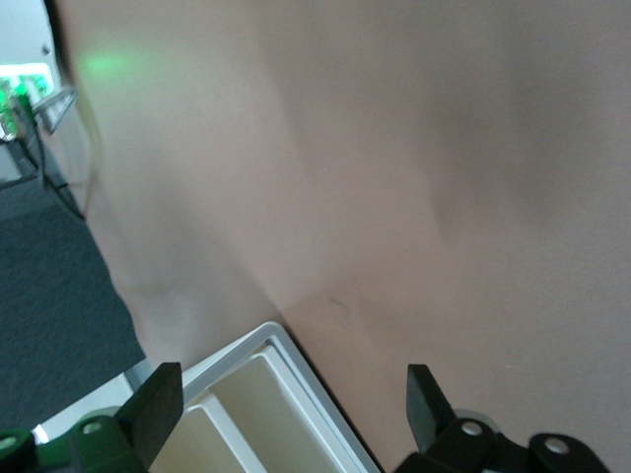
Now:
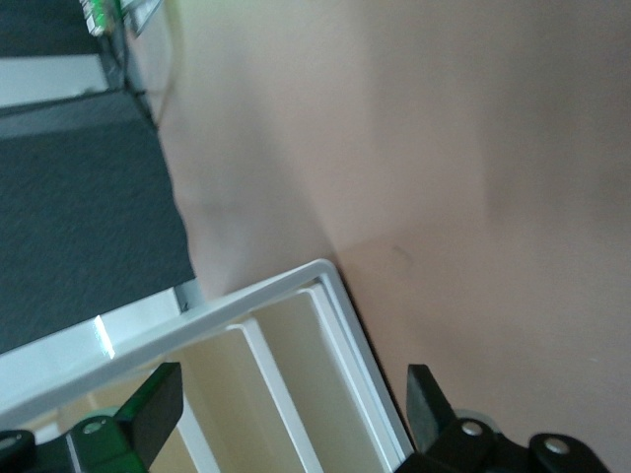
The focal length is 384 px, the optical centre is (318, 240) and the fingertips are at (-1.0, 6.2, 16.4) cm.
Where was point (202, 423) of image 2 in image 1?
out of view
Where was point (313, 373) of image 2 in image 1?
[282, 437]
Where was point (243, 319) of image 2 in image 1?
[201, 398]
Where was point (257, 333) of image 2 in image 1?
[219, 409]
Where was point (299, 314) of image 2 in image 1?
[256, 380]
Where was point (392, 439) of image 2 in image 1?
out of view
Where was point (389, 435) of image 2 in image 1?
out of view
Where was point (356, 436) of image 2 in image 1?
out of view
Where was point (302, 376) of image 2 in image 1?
[271, 443]
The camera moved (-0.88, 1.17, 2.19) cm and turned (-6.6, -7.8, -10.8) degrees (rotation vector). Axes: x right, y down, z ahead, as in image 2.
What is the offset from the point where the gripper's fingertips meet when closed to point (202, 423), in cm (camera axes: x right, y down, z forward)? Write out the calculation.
In image 1: out of view, so can't triangulate
Depth ≈ 26.5 cm
Right of the camera = (x - centre x) · depth / focal length = (202 - 318) · 26.5 / 384 = -8.0 cm
Down from the camera = (y - centre y) · depth / focal length = (423 - 240) · 26.5 / 384 = 12.6 cm
Offset = (right, down, depth) - fingertips = (-8.0, 12.6, 26.5) - (-1.0, 6.2, 16.4) = (-7.0, 6.4, 10.1) cm
Is that point where the fingertips would close? no
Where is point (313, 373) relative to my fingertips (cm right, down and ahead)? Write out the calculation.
In image 1: (282, 437)
Lens distortion: small
Without the rotation = (282, 437) rotated by (6.6, 7.8, 10.8) degrees = (304, 378)
Shift in x = 304 - 313 = -9 px, too small to triangulate
Depth ≈ 32.3 cm
Right of the camera = (x - centre x) · depth / focal length = (313 - 318) · 32.3 / 384 = -0.4 cm
Down from the camera = (y - centre y) · depth / focal length = (373 - 240) · 32.3 / 384 = 11.2 cm
Offset = (right, down, depth) - fingertips = (-0.4, 11.2, 32.3) - (-1.0, 6.2, 16.4) = (0.6, 5.0, 15.9) cm
Is that point where the fingertips would close? no
